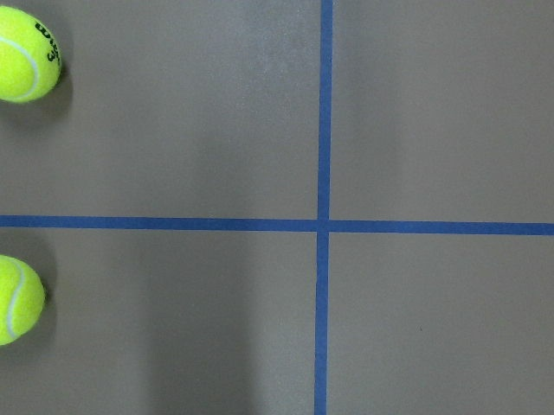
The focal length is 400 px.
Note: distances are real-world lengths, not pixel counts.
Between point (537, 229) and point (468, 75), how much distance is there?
141 millimetres

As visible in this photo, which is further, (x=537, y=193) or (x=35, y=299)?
(x=537, y=193)

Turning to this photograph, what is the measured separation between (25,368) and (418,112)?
0.397 metres

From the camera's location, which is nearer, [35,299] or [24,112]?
[35,299]

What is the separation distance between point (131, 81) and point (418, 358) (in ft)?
1.104

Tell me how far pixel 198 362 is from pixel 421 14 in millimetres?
350

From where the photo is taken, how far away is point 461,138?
1.100 feet

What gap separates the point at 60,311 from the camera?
338 millimetres

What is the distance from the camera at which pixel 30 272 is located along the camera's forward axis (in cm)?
30.8

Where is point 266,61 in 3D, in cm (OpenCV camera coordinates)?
(-0.9, -12.3, 34.0)

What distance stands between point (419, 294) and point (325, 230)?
3.73 inches

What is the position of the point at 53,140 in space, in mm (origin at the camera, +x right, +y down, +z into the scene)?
(-192, -56, 341)

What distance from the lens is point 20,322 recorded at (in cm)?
29.1

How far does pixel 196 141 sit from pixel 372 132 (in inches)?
5.89

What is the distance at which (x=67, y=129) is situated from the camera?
0.341 m

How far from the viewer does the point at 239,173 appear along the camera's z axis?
33.9 cm

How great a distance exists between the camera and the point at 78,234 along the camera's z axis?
0.339 meters

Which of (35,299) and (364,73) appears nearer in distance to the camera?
(35,299)

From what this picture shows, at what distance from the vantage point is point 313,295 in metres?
0.335

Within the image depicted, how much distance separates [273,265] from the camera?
33.6 centimetres

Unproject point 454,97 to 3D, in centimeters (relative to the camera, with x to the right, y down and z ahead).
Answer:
(15.0, -9.2, 33.6)
